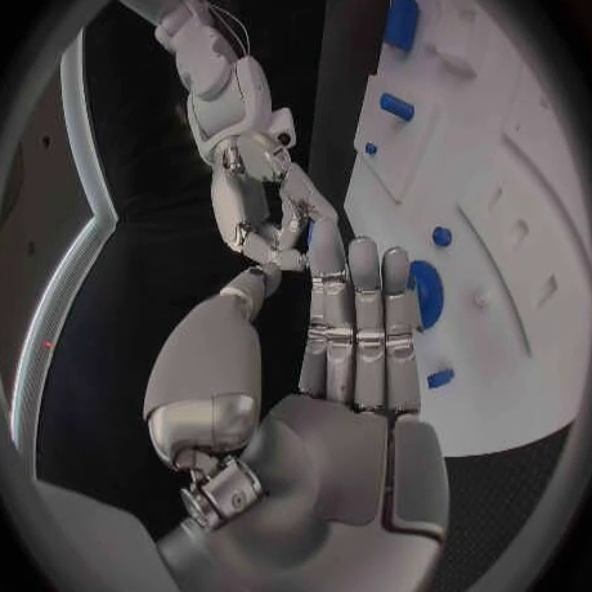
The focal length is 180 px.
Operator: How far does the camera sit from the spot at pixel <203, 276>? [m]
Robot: approximately 0.888 meters
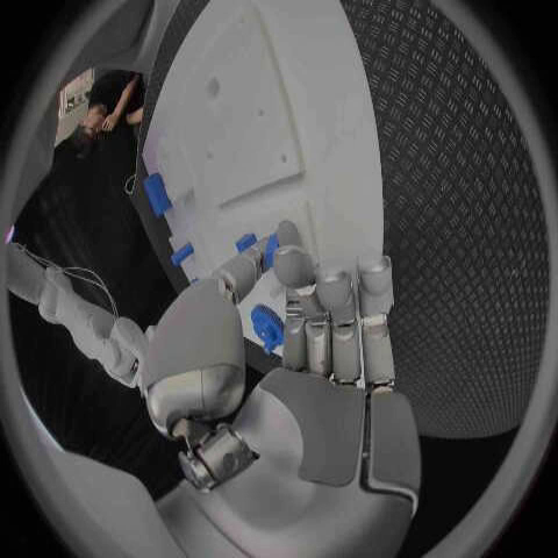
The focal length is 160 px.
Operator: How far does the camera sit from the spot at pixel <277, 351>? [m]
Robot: approximately 0.278 meters
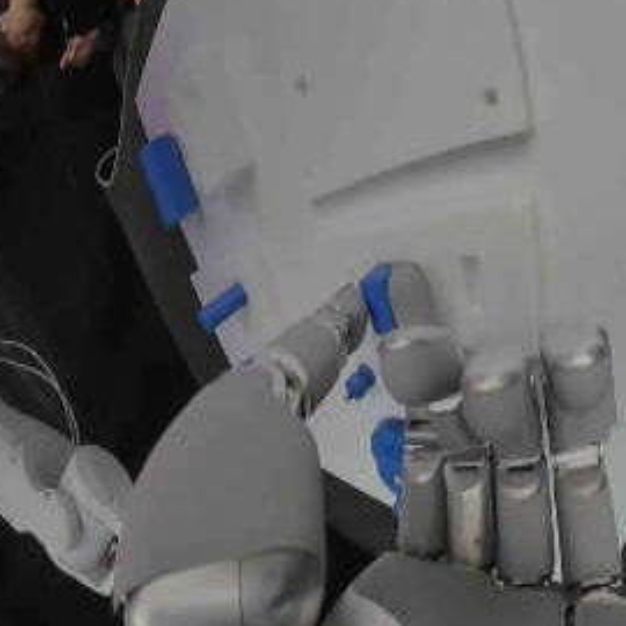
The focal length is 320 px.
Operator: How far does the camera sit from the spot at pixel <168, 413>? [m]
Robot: approximately 0.715 meters
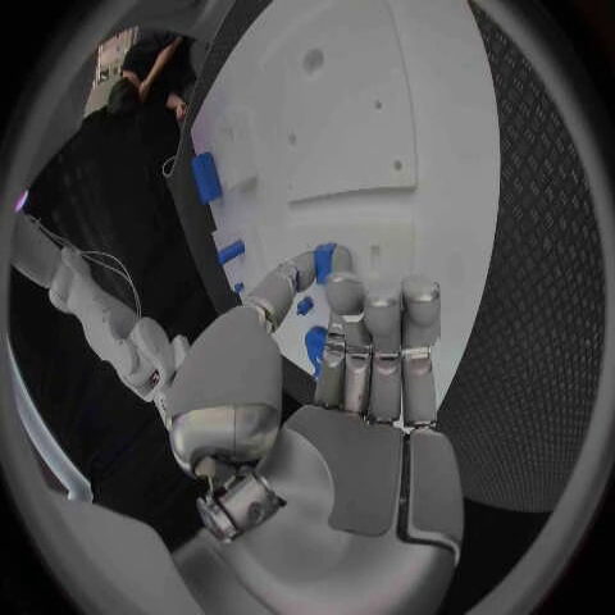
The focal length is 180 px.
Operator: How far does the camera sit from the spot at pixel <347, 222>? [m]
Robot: approximately 0.120 meters
